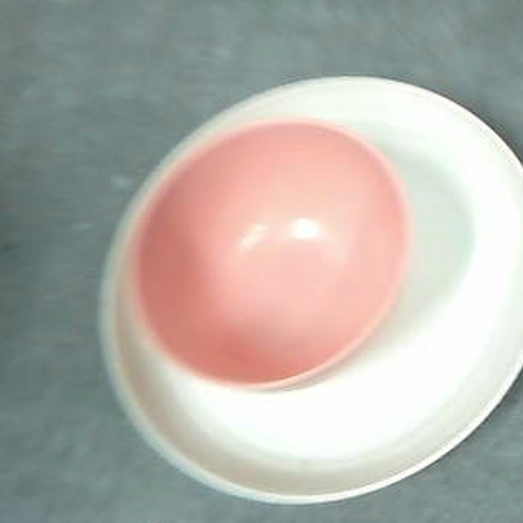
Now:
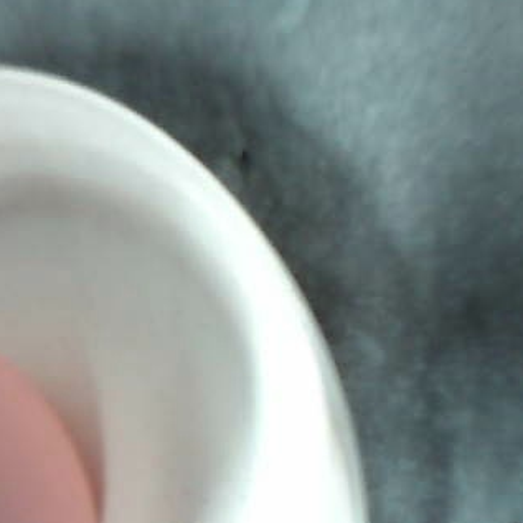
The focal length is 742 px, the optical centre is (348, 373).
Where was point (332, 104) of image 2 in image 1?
out of view
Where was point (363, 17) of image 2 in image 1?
out of view
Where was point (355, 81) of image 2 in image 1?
out of view
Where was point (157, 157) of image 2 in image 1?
[457, 139]
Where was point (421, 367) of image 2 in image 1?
out of view
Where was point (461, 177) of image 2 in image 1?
out of view
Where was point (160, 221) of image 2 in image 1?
[442, 171]
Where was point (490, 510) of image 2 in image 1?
out of view
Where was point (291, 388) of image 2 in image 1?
[499, 250]
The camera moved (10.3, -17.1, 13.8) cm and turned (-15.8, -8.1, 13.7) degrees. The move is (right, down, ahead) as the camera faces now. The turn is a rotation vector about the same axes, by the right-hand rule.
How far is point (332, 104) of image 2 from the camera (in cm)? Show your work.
Same point in image 1: out of view, so can't triangulate
Estimated depth ≈ 16.7 cm
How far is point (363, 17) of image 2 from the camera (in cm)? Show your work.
Same point in image 1: out of view, so can't triangulate
Estimated depth ≈ 16.3 cm
